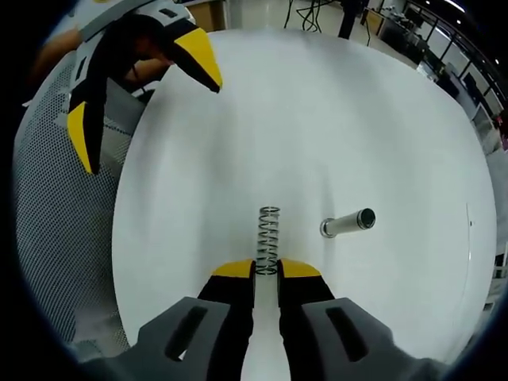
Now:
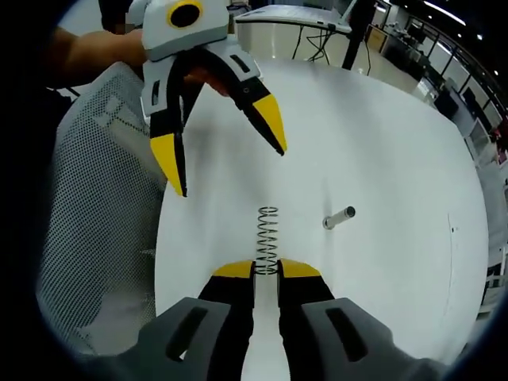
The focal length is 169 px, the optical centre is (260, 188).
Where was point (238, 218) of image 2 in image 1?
[194, 224]
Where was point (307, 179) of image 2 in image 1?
[296, 162]
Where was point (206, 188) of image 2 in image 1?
[156, 183]
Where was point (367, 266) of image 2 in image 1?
[381, 284]
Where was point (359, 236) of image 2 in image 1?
[374, 244]
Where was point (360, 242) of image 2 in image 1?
[375, 252]
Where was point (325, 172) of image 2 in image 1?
[322, 151]
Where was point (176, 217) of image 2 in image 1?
[126, 222]
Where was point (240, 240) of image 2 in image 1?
[197, 256]
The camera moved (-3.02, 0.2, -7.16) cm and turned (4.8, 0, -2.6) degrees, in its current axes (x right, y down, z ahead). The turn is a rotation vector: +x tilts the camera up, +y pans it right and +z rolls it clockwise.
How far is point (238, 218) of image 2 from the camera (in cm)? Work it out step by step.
Match in image 1: (194, 224)
Lens distortion: too large to triangulate
Estimated depth ≈ 19.9 cm
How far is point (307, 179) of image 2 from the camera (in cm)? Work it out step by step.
Match in image 1: (296, 162)
Lens distortion: small
Corrected for the turn = (296, 162) rotated by (-4.8, 0, 2.6) degrees = (296, 178)
Parallax in x = 296 - 307 = -11 px
Pixels from centre = 296 - 260 = 36 px
Depth = (focal length × move right - pixels from centre × move ahead) / parallax = (169 × (-3.02) - 36 × (-7.16)) / (-11) = (-510.38 - (-257.76)) / (-11) = -252.62 / (-11) = 23.0 cm
